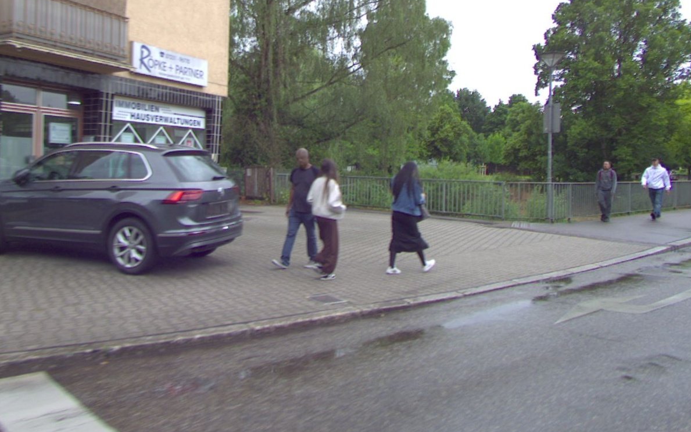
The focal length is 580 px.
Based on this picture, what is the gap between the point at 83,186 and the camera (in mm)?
7223

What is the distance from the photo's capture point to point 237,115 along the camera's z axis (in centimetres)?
2602

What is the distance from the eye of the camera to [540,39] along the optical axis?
63.4 m

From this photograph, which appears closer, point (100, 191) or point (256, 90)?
point (100, 191)

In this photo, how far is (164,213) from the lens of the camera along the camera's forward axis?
686 cm

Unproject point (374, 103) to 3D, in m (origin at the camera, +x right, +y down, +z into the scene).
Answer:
(1.24, -4.80, 25.74)

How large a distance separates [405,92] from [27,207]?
22.4 m

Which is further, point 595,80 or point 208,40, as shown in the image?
point 595,80

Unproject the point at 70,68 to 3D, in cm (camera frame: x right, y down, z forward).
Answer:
(-536, -274, 1045)

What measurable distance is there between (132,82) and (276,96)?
14643 mm

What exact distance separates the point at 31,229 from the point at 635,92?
5776 cm

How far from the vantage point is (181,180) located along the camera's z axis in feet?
22.9

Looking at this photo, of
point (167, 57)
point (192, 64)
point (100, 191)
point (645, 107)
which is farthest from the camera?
point (645, 107)

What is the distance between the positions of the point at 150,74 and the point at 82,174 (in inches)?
224

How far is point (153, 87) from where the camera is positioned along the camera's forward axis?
41.1 feet

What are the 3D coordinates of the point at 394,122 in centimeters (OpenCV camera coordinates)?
(229, -438, 2825)

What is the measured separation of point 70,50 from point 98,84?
1.40 metres

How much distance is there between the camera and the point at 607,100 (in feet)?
195

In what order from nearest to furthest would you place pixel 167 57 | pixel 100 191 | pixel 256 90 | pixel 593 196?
pixel 100 191 → pixel 167 57 → pixel 593 196 → pixel 256 90

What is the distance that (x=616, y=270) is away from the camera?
9590 millimetres

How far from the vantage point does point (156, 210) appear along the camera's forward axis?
6891mm

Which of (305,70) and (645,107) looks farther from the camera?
(645,107)

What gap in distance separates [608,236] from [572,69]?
51069 mm
